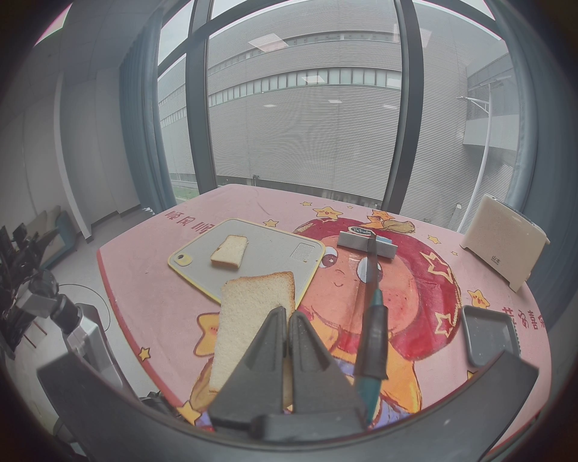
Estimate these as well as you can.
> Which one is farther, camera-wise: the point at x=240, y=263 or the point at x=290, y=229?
the point at x=290, y=229
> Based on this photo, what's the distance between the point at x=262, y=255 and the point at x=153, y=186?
1945 millimetres
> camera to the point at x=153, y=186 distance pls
1405 millimetres
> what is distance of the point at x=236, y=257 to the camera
257 millimetres
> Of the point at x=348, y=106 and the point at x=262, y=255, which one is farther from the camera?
the point at x=348, y=106
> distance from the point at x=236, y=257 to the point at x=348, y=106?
906 millimetres
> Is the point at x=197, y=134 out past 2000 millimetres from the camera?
nope
